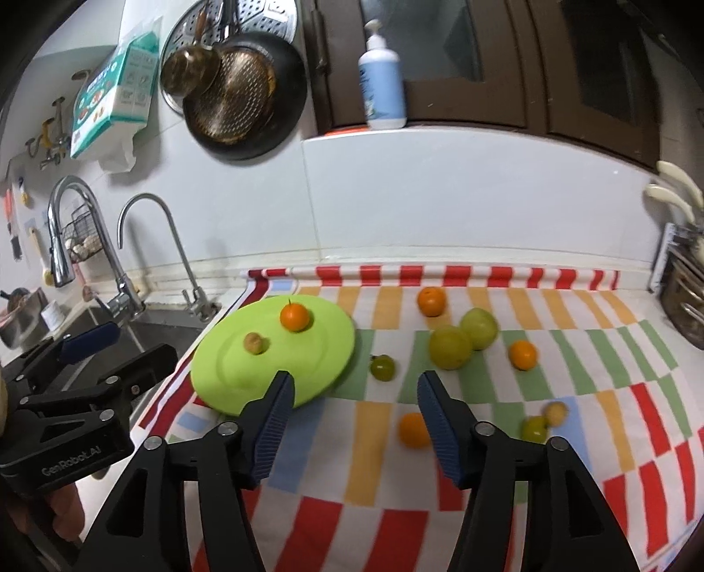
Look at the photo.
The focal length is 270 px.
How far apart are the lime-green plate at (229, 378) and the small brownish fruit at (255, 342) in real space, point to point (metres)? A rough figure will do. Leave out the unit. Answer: 0.06
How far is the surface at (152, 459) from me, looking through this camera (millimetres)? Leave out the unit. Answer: 53
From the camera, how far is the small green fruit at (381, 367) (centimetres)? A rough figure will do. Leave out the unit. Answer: 28
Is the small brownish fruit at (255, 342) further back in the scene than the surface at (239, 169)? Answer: No
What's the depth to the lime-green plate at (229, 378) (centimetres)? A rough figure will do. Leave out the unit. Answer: 30
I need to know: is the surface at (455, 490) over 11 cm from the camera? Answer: Yes
